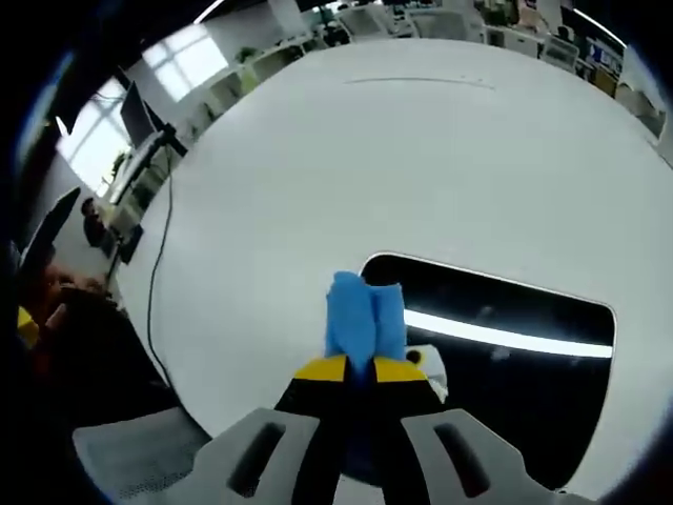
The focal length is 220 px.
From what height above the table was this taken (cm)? 14.6 cm.
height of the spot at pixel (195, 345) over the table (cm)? 0.0 cm.
